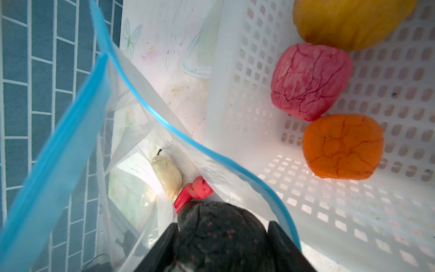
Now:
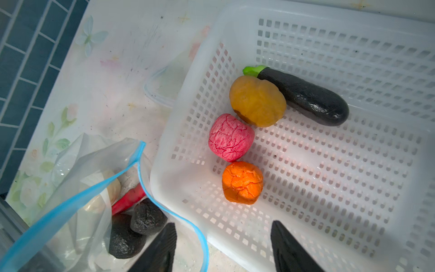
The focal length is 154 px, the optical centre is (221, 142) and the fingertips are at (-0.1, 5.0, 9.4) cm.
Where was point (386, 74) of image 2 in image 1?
out of view
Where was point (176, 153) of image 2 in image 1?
[230, 120]
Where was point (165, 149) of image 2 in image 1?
[214, 116]
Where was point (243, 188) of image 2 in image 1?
[348, 154]
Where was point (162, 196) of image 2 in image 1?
[223, 180]
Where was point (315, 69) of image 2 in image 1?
out of view
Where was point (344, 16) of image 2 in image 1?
out of view
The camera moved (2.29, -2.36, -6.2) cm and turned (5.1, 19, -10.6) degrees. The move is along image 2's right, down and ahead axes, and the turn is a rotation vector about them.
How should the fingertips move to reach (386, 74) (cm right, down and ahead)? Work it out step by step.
Match in image 1: out of view, so can't triangulate
Estimated depth ~ 17.8 cm
Right of the camera ~ 19.2 cm
Down from the camera ~ -7.5 cm
Offset = (right, down, depth) - fingertips = (19.2, -7.5, 17.8) - (-0.1, 5.0, 9.4) = (19.3, -12.5, 8.4) cm
Between the fingers? no
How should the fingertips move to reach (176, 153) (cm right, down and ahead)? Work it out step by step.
Match in image 1: (230, 120)
Lens distortion: small, but non-square pixels can throw off triangulation
Estimated depth ~ 21.0 cm
Right of the camera = (x - centre x) * depth / focal length = (176 - 221) * 21.0 / 154 = -6.1 cm
Down from the camera = (y - centre y) * depth / focal length = (153 - 142) * 21.0 / 154 = 1.5 cm
Offset = (right, down, depth) - fingertips = (-6.1, 1.5, 21.0) - (-0.1, 5.0, 9.4) = (-6.0, -3.5, 11.6) cm
Between the fingers? no
